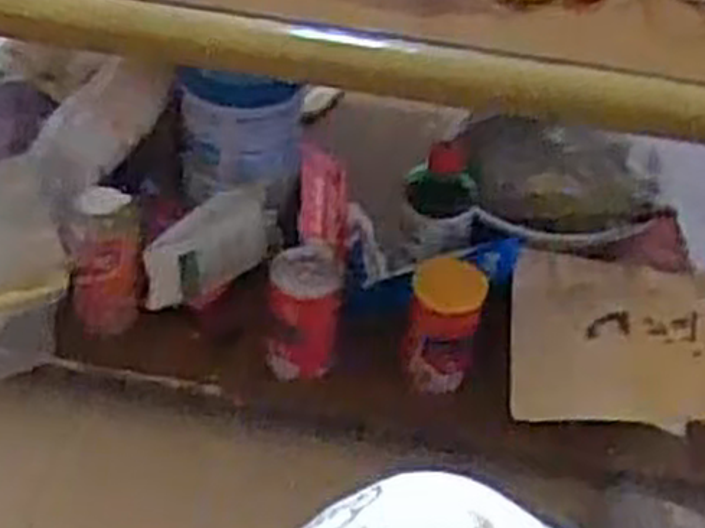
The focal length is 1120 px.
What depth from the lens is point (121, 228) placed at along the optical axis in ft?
3.348

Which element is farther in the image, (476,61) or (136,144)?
(136,144)

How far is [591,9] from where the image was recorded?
31.26 inches

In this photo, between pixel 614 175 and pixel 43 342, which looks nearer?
pixel 43 342

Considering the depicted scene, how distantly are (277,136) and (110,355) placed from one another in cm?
27.0

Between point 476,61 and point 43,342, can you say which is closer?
point 476,61

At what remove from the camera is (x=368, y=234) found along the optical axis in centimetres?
121.0

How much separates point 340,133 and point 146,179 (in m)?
0.205

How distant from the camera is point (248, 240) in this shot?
3.533 feet

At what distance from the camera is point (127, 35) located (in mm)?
761

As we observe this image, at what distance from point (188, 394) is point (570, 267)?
1.228 feet

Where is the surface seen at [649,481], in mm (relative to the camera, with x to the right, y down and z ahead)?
(270, 197, 1033)

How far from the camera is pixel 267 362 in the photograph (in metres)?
1.066

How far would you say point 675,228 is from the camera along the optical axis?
3.632 feet

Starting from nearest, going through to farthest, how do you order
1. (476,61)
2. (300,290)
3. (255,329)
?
1. (476,61)
2. (300,290)
3. (255,329)

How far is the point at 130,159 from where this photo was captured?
1.102m

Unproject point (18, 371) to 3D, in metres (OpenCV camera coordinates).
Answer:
(-0.299, 0.095, 1.018)

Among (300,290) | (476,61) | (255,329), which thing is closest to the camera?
(476,61)

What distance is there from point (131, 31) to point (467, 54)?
22.9 cm

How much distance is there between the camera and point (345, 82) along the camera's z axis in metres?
0.784

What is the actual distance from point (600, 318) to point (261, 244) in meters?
0.328

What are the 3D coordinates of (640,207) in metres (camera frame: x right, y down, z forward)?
(0.287, -0.057, 1.112)

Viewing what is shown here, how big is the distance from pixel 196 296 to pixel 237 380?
8.7 centimetres
